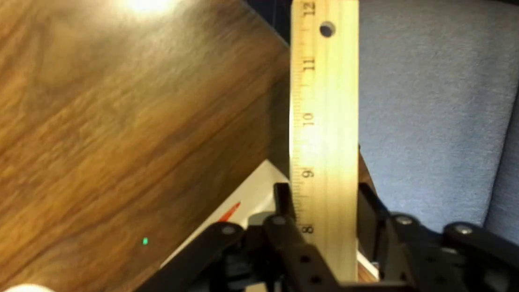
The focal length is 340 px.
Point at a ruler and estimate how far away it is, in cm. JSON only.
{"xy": [324, 33], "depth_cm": 15.8}
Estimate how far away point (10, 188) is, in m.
0.264
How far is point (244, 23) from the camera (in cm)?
26.5
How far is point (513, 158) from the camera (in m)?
1.043
